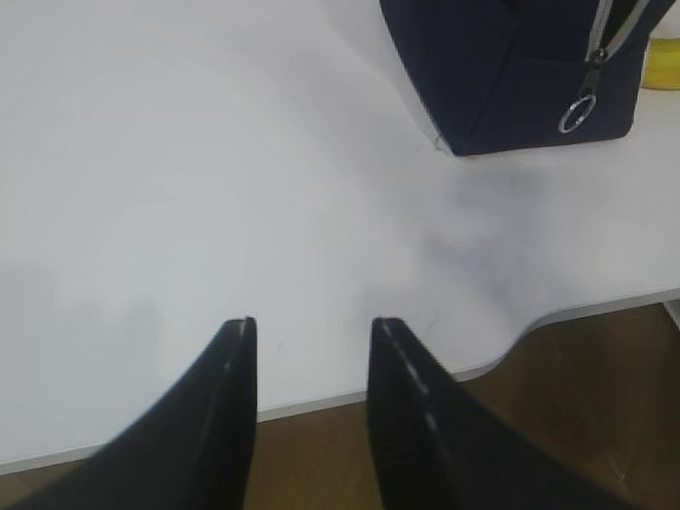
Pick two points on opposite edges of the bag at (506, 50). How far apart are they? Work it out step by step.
Physical size: about 19.5 cm
Edges: (397, 50), (645, 50)
Apparent size = 645 - 397 = 248 px
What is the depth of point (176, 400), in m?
0.084
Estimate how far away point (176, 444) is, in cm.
7.3
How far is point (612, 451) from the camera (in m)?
1.072
